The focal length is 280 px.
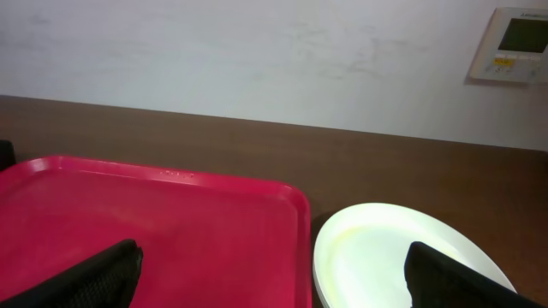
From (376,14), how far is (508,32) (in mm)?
240

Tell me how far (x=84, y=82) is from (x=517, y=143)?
3.200 ft

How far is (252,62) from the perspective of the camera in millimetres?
572

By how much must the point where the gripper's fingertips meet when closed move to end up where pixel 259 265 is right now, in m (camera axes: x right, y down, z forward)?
(-0.012, 0.084, 0.196)

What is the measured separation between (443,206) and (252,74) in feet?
1.383

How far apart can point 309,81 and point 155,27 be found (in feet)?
1.086

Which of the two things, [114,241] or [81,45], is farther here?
[81,45]

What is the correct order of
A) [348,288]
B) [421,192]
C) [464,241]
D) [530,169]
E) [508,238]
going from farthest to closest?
[530,169] > [421,192] > [508,238] > [464,241] > [348,288]

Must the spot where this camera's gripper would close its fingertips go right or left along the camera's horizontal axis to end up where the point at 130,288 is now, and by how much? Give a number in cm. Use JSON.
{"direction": "left", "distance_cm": 4.5}

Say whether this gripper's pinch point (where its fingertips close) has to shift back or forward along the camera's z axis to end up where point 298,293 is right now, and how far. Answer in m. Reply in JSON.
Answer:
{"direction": "forward", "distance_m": 0.169}

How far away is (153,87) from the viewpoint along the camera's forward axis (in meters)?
0.615

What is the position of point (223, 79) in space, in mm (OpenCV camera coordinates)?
(-103, -158, 593)

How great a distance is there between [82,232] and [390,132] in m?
0.584

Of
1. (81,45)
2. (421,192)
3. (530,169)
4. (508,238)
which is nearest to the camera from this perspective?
(508,238)

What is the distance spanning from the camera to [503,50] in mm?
516

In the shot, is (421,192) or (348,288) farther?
(421,192)

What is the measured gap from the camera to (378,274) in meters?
0.287

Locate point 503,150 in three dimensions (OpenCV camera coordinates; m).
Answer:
(0.504, -0.006, 0.596)

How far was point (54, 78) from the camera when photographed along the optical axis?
624 millimetres

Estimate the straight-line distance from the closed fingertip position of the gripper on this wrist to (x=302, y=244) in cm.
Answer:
23.0

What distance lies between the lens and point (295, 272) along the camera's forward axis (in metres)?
0.287

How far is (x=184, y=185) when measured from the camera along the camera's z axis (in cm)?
39.8

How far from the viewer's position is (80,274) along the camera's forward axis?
6.8cm

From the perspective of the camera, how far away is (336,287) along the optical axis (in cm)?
27.1

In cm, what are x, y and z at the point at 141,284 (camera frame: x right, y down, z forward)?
(-12.3, 12.5, 26.1)

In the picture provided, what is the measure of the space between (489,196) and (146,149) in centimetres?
57.2

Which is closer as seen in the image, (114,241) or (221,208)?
(114,241)
